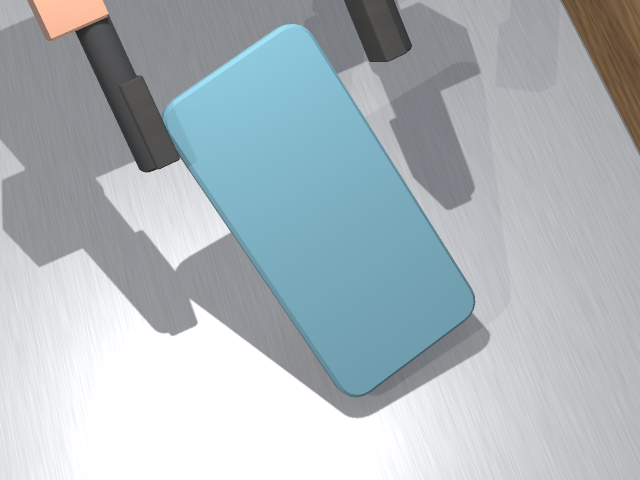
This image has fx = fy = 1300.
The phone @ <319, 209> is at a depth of twenty-one inches.
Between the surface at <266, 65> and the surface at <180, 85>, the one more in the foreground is the surface at <266, 65>.
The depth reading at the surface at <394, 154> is twenty-five inches.
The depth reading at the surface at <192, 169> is twenty-one inches.
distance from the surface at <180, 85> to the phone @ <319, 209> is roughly six inches
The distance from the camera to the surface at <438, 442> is twenty-two inches.
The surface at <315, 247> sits twenty-one inches from the camera.
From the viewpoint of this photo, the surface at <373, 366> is twenty-two inches away.
